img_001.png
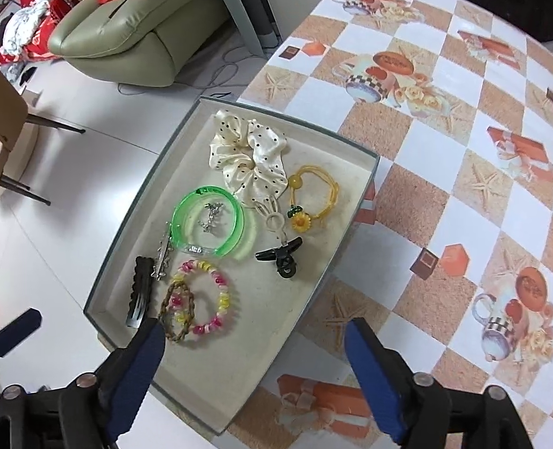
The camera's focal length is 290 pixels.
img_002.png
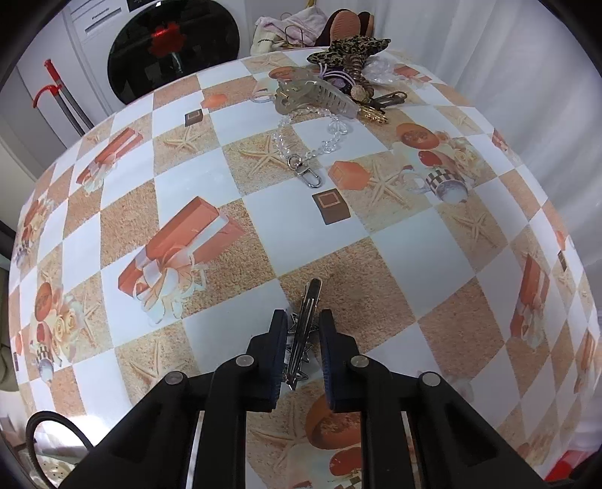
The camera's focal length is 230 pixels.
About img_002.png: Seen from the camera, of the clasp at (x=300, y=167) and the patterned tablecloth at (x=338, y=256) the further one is the clasp.
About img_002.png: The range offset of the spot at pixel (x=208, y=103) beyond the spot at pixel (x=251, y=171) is 33 mm.
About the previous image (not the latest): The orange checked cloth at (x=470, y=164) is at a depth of 246 mm.
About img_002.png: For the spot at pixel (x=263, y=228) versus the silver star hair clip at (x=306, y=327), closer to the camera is the silver star hair clip at (x=306, y=327).
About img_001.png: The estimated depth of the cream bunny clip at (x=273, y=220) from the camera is 274 mm.
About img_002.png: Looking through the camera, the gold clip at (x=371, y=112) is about 196 mm away.
